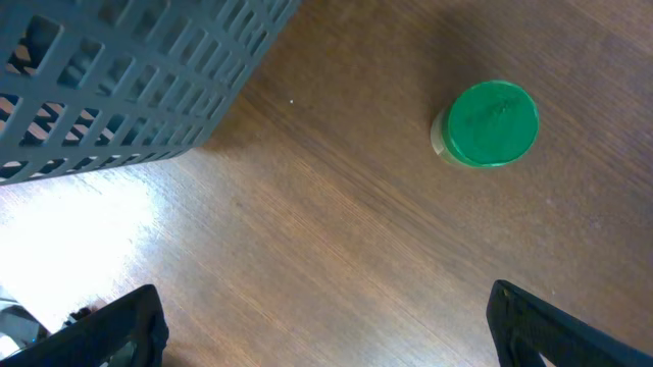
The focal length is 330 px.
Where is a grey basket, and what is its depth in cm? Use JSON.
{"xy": [128, 70], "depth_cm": 18.3}
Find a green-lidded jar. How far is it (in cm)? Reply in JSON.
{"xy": [484, 130], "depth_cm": 25.3}
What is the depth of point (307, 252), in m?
0.37
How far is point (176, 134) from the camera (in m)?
0.28
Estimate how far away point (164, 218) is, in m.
0.39
